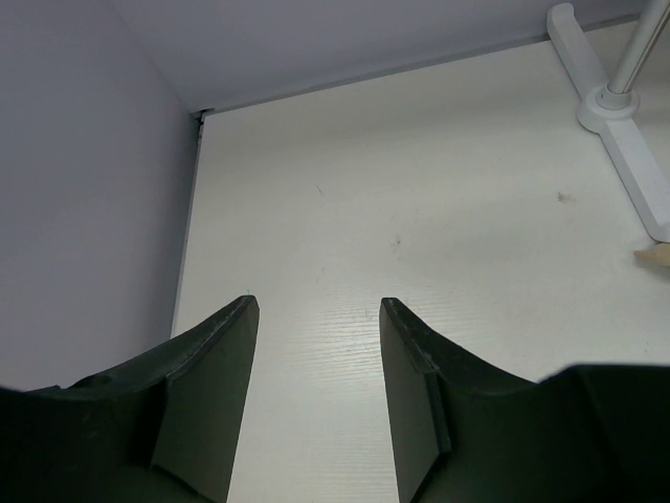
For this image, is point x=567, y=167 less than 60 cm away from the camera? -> yes
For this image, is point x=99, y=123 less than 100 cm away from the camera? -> yes
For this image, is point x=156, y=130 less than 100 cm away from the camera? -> yes
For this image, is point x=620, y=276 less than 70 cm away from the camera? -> yes
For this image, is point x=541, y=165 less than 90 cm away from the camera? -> yes
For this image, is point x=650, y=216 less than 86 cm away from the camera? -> yes
